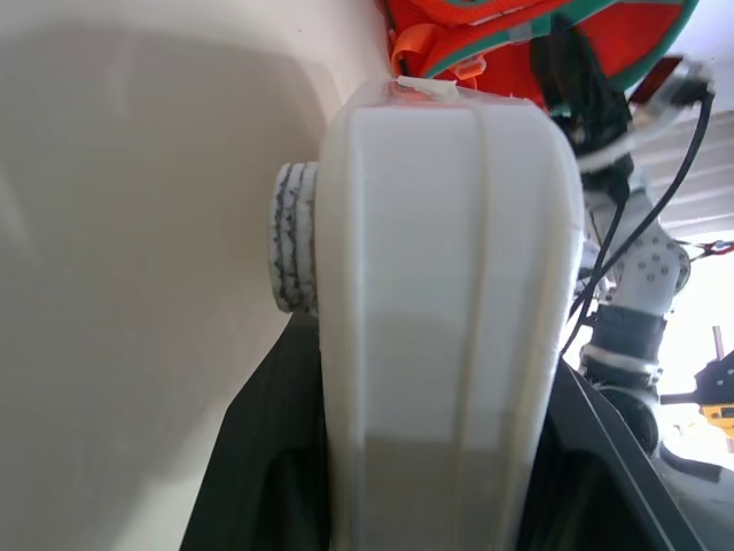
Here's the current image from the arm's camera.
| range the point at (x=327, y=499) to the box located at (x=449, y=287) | 0.03 m. |
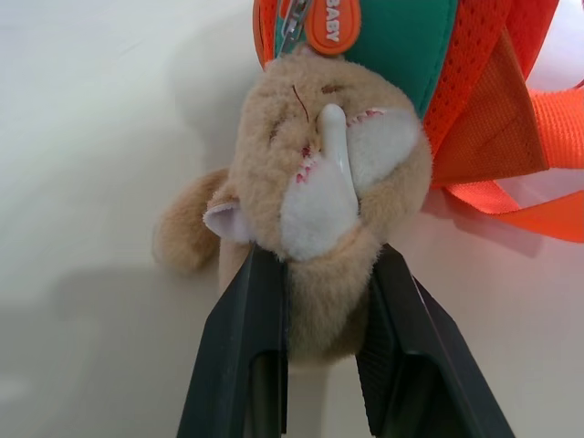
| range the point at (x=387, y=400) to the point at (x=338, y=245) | 0.03 m. |
